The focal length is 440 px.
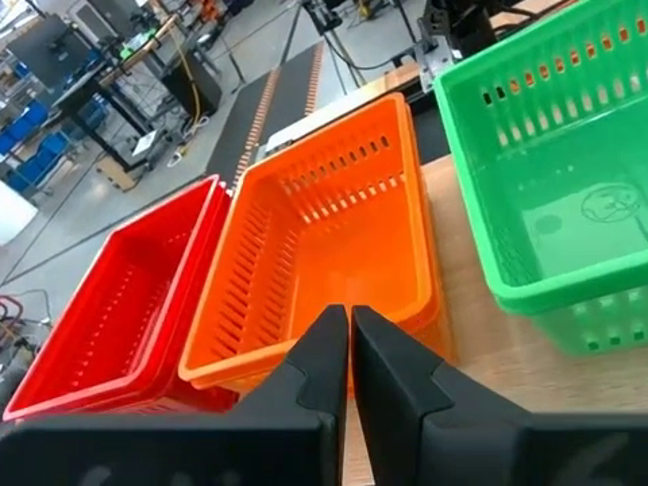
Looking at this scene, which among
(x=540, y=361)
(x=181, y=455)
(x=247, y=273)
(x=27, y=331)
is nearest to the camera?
(x=181, y=455)

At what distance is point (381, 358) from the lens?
7.5 centimetres

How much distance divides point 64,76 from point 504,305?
420.7 centimetres

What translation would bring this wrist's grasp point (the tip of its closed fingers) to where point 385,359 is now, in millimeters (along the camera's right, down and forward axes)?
(4, 0, -35)

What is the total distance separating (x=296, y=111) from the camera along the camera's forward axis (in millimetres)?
2900

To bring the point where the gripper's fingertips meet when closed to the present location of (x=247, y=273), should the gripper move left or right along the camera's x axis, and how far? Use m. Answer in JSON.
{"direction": "left", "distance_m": 0.050}

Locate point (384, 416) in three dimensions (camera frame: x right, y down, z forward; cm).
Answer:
(1.0, 3.0, 7.5)

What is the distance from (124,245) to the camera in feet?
1.091

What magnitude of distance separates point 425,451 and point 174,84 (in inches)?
158.81

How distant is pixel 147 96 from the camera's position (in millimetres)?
3901

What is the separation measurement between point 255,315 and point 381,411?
16.6 cm

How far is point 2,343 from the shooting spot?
2887 mm

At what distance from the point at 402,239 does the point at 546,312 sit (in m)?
0.127

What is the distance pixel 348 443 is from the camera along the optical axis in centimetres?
19.5

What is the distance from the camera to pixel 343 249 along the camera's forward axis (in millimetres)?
279

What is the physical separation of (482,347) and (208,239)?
0.163 metres

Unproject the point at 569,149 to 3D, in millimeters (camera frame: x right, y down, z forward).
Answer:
(130, -50, 236)

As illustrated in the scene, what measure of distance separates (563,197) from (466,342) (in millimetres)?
91

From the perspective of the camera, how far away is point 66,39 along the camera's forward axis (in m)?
3.436

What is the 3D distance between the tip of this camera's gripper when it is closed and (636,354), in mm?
115

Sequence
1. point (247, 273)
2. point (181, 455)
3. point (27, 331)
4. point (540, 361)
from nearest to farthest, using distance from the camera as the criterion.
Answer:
1. point (181, 455)
2. point (540, 361)
3. point (247, 273)
4. point (27, 331)

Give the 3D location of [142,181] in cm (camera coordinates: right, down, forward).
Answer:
(-151.2, -51.0, 358.2)

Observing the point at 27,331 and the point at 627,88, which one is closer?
the point at 627,88

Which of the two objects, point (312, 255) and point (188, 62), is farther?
point (188, 62)

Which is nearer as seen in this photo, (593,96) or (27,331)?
(593,96)

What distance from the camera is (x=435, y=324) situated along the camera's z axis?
0.154 meters

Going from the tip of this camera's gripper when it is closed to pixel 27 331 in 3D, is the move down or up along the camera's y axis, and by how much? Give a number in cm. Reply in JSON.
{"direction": "down", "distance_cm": 57.8}
